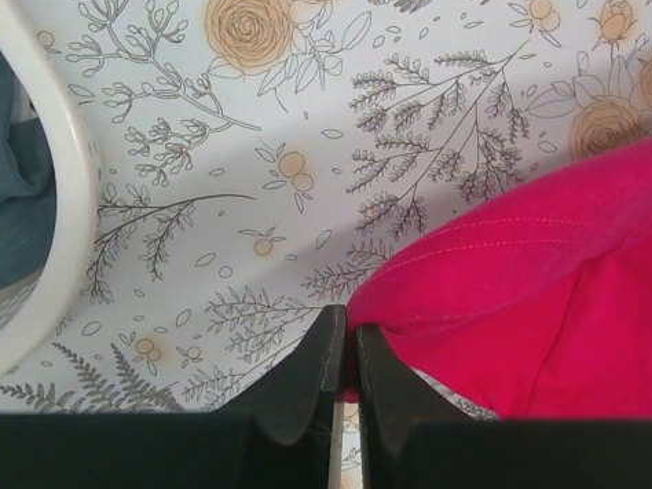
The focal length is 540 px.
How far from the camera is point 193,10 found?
0.245m

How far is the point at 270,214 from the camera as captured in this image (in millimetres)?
263

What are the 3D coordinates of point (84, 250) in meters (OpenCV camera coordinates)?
(-0.077, 0.002, 0.177)

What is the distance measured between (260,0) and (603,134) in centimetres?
17.7

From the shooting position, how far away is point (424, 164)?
0.262m

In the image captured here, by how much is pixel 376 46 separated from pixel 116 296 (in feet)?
0.568

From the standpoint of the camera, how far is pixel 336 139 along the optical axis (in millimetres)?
258

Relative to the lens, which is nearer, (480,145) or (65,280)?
(65,280)

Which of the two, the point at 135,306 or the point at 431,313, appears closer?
the point at 431,313

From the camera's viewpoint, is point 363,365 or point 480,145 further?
point 480,145

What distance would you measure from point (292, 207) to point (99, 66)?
0.350 ft

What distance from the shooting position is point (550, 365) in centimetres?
24.7

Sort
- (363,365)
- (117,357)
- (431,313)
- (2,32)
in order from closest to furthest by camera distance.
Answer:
(363,365)
(431,313)
(2,32)
(117,357)

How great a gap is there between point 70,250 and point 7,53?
6.1 centimetres

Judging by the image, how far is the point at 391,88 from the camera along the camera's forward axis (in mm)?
255

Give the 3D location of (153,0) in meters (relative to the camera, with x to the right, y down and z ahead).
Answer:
(-0.076, -0.108, 0.243)

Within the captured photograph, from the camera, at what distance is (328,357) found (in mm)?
103

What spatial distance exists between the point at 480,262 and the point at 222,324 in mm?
165

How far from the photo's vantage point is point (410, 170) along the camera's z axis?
26.2cm

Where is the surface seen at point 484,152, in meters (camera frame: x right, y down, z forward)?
(0.078, -0.045, 0.262)

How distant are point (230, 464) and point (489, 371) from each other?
0.762 ft

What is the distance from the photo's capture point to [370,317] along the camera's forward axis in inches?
5.20

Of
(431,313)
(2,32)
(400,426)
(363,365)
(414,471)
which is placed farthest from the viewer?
(2,32)
